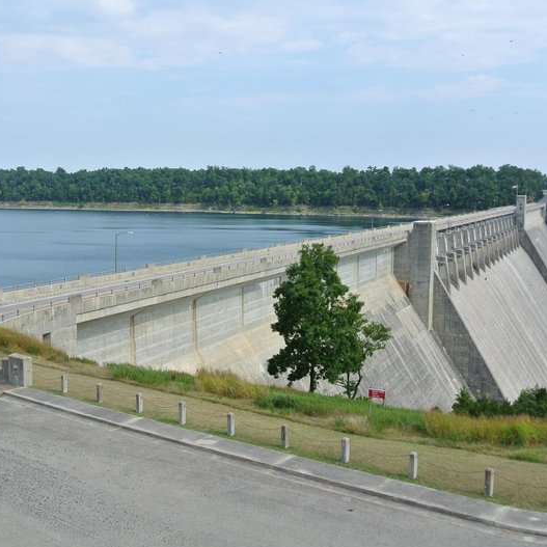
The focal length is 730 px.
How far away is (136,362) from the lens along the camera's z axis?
28020mm

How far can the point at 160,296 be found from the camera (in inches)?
1106

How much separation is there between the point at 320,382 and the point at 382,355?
8.44 meters

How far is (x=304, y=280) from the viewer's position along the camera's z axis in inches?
1092

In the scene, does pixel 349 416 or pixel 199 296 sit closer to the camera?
pixel 349 416

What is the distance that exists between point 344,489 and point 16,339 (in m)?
13.0

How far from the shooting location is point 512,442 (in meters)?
16.7

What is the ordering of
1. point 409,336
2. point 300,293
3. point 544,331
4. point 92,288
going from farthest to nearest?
point 544,331 > point 409,336 > point 92,288 > point 300,293

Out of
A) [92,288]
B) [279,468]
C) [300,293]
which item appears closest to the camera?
[279,468]

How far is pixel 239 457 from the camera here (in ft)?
47.7

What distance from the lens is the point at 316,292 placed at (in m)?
27.6

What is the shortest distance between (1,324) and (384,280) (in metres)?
35.6

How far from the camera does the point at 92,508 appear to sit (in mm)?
12000

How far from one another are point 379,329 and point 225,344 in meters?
6.99

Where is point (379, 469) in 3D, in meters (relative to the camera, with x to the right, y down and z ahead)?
(2.06, 3.82, 14.16)

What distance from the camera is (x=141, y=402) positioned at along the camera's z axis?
1739 cm

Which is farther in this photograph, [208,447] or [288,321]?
[288,321]

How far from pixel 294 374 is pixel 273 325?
2157 mm

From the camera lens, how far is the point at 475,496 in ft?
42.1

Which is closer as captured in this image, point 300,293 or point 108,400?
point 108,400

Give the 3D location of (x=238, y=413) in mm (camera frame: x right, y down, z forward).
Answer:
(-875, 3479, 18097)

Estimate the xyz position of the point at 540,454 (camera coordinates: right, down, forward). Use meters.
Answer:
(5.77, 3.90, 15.70)

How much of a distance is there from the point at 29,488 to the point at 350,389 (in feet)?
57.8
